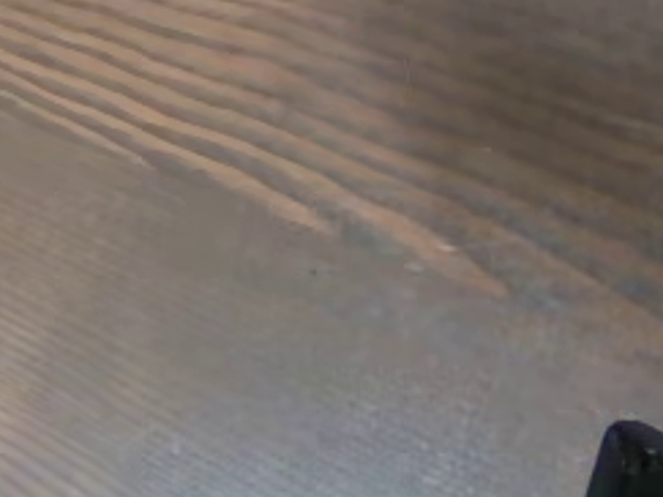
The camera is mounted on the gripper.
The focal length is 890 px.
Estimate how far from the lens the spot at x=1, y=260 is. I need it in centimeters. 34.1 centimeters.
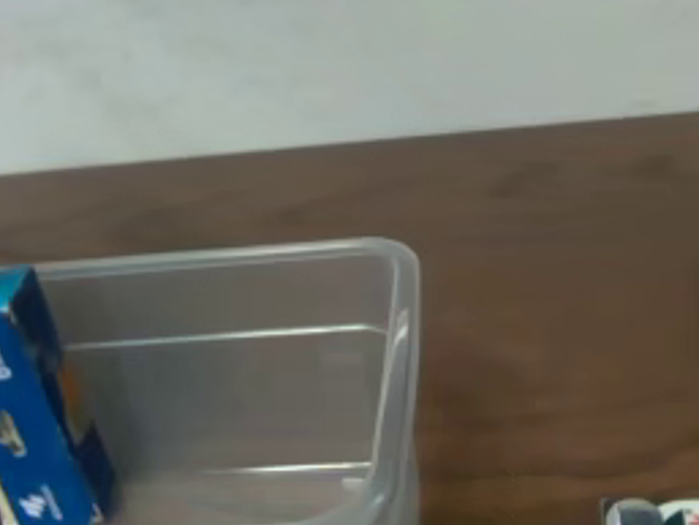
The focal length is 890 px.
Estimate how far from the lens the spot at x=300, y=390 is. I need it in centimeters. 33.1 centimeters.
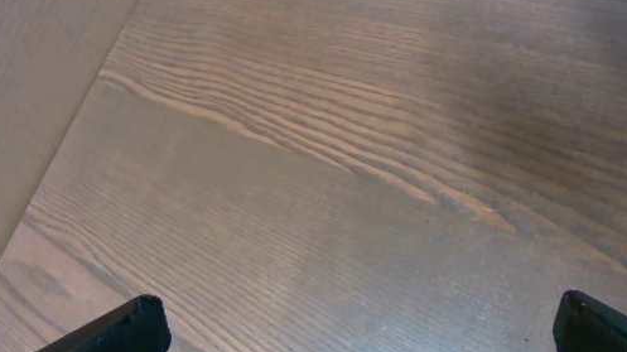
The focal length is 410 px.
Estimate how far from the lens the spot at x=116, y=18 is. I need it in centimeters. 52.8 centimeters.
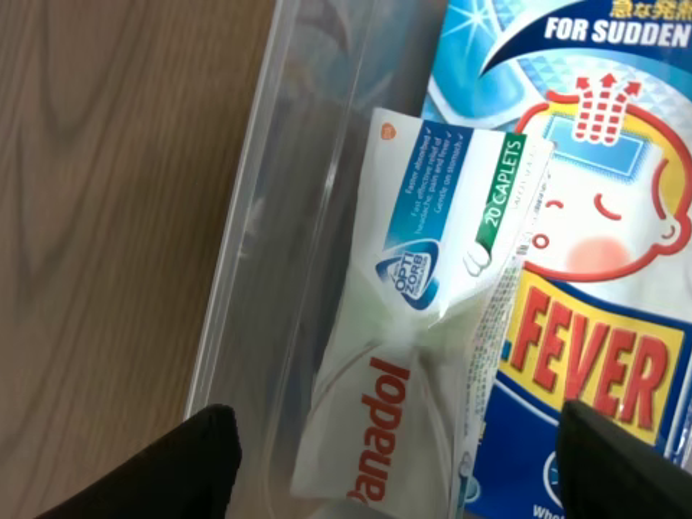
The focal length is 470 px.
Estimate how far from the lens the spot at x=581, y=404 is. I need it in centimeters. 8.6 centimeters.
